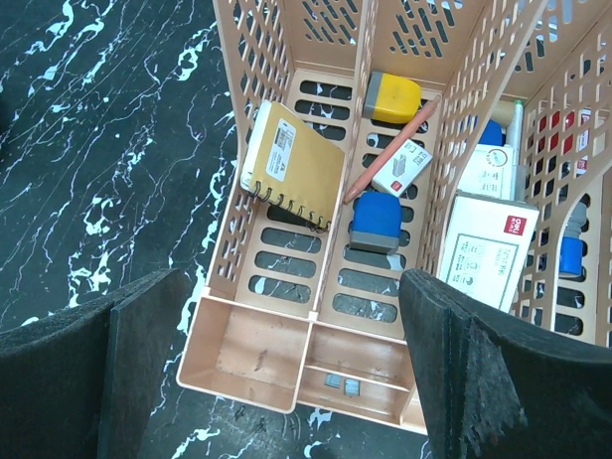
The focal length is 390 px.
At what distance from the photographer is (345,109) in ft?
1.339

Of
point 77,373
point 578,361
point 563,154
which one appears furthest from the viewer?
point 563,154

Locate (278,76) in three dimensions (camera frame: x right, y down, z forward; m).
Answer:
(-0.025, -0.139, 0.356)

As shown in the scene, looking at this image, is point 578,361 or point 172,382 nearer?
point 578,361

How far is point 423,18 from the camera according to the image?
1.040 feet

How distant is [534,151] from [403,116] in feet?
0.397

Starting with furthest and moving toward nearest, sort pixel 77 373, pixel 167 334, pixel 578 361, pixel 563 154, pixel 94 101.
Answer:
pixel 94 101
pixel 563 154
pixel 167 334
pixel 77 373
pixel 578 361

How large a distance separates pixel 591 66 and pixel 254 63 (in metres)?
0.245

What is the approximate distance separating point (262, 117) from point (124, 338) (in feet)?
0.787

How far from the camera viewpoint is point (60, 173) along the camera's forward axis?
0.412m

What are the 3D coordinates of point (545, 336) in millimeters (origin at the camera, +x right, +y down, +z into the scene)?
(51, 23, 81)

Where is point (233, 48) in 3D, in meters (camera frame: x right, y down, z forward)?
(-0.045, -0.113, 0.243)

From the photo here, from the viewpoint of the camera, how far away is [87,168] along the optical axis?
411mm

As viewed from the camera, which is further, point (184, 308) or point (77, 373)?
point (184, 308)

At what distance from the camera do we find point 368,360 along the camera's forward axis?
337mm

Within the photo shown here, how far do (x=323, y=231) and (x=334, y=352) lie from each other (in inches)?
4.22

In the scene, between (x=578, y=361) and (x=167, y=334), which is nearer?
(x=578, y=361)

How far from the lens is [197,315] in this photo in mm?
278

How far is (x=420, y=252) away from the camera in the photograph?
0.352m

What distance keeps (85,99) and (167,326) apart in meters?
0.398

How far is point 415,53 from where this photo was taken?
0.357m

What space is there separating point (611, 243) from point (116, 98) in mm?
512

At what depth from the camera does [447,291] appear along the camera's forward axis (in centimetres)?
11.5
